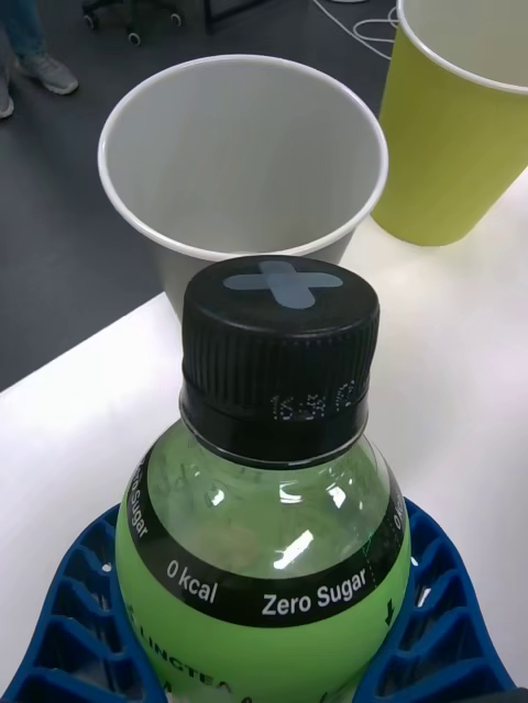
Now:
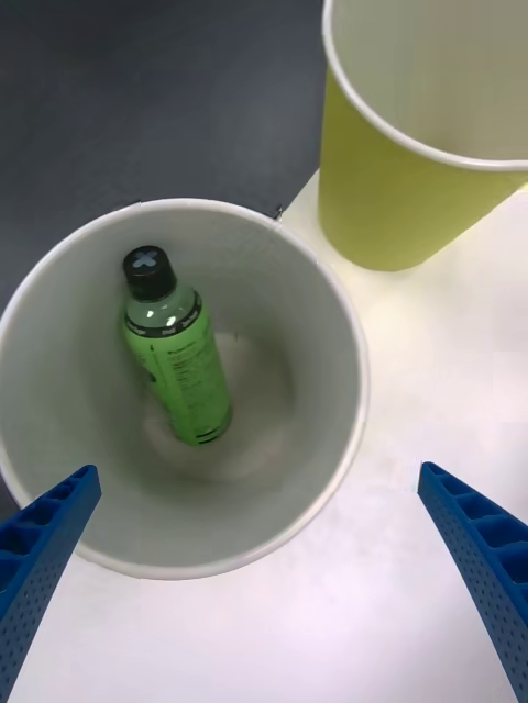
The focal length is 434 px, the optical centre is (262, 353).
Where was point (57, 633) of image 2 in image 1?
[44, 449]
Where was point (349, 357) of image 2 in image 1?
[370, 173]
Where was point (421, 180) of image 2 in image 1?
[450, 106]
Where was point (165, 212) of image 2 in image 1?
[260, 65]
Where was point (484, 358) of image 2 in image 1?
[487, 328]
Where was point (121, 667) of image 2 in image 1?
[90, 496]
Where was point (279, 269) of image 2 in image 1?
[330, 135]
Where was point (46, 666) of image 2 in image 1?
[24, 474]
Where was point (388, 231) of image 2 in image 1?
[419, 180]
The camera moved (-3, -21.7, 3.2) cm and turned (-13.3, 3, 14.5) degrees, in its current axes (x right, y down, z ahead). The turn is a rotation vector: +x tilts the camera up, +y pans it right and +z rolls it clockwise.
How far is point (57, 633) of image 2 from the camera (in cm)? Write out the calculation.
Match in image 1: (44, 449)
Lens distortion: small
Without the rotation = (44, 449) rotated by (13.3, -3, -14.5) degrees = (42, 402)
Disparity in y = 402 - 633 = -231 px
Pixels from centre = 402 - 353 = 49 px
Depth = (focal length · move down - pixels from centre · move ahead) / disparity = (434 · (-21.7) - 49 · 3.2) / (-231) = (-9417.8 - 156.8) / (-231) = -9574.6 / (-231) = 41.4 cm
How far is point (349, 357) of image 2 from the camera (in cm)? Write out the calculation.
Match in image 1: (370, 173)
Lens distortion: small
Without the rotation = (370, 173) rotated by (13.3, -3, -14.5) degrees = (292, 20)
Disparity in y = 20 - 357 = -337 px
Pixels from centre = 20 - 353 = -333 px
Depth = (focal length · move down - pixels from centre · move ahead) / disparity = (434 · (-21.7) - (-333) · 3.2) / (-337) = (-9417.8 - (-1065.6)) / (-337) = -8352.2 / (-337) = 24.8 cm
